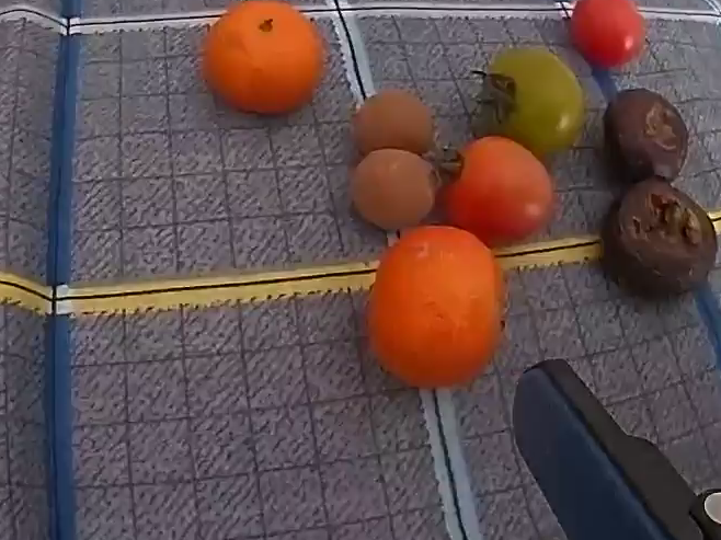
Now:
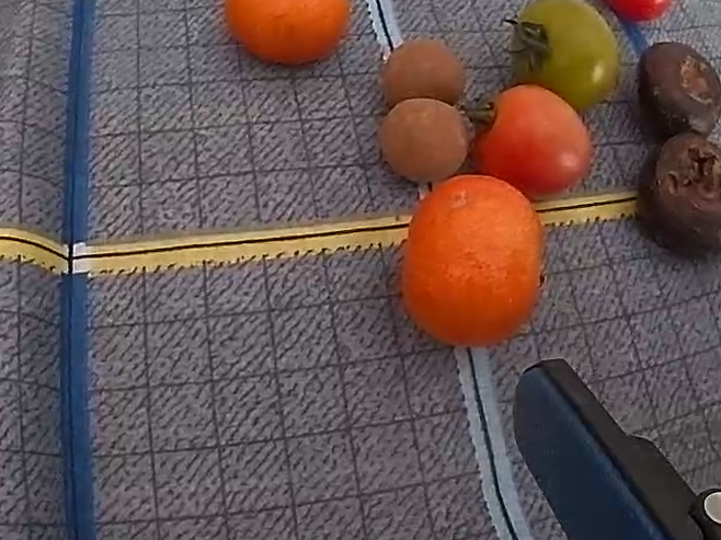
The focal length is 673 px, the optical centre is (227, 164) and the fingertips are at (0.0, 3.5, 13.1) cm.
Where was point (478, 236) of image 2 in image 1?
[441, 285]
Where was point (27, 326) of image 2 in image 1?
[14, 365]
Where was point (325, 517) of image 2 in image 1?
out of view
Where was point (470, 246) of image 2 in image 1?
[433, 295]
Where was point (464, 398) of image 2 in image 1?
[428, 435]
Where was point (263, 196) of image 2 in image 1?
[238, 242]
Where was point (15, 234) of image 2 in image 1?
[2, 277]
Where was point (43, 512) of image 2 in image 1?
out of view
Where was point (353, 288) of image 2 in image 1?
[323, 331]
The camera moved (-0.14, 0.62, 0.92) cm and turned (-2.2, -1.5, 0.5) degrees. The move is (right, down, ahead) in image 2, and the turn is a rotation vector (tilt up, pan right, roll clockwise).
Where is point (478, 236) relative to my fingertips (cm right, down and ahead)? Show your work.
Match in image 1: (441, 285)
Lens distortion: too large to triangulate
Estimated depth ≈ 14.1 cm
Right of the camera ≈ 5.6 cm
Down from the camera ≈ 1.6 cm
Offset = (right, down, depth) - fingertips = (5.6, 1.6, 14.1) - (0.0, 3.5, 13.1) = (5.6, -1.9, 1.0) cm
Between the fingers? no
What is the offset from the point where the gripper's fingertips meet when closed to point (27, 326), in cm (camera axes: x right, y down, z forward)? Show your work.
Match in image 1: (14, 365)
Lens distortion: too large to triangulate
Estimated depth ≈ 15.6 cm
Right of the camera ≈ -4.9 cm
Down from the camera ≈ 4.0 cm
Offset = (right, down, depth) - fingertips = (-4.9, 4.0, 15.6) - (0.0, 3.5, 13.1) = (-4.9, 0.5, 2.5) cm
Between the fingers? no
